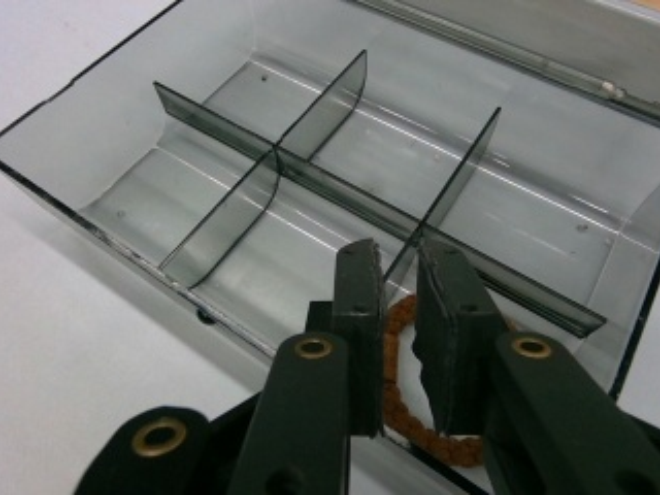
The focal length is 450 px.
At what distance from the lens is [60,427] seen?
142mm

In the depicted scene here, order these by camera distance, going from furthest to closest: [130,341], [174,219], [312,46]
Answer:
[312,46] > [174,219] > [130,341]

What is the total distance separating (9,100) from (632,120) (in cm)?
25.5

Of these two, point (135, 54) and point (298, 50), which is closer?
point (135, 54)

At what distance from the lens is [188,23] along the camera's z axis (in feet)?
0.573

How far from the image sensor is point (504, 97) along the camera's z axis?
15.9 cm

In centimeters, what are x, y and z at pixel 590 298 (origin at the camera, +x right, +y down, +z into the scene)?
(8.9, 1.7, 14.7)

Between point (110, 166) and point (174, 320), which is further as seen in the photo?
point (110, 166)

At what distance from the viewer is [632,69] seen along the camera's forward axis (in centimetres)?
19.4

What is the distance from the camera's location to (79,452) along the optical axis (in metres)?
0.138

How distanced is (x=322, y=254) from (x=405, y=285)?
0.109 ft

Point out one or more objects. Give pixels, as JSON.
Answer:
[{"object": "bead ring", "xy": [407, 397]}]

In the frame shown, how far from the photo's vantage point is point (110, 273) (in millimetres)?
166

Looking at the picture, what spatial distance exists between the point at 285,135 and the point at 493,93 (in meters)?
0.077

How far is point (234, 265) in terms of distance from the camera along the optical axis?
163 millimetres

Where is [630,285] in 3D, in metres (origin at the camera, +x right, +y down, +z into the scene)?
(0.083, 0.011, 0.118)

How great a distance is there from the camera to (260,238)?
0.167 m

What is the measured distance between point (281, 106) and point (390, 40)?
0.055m
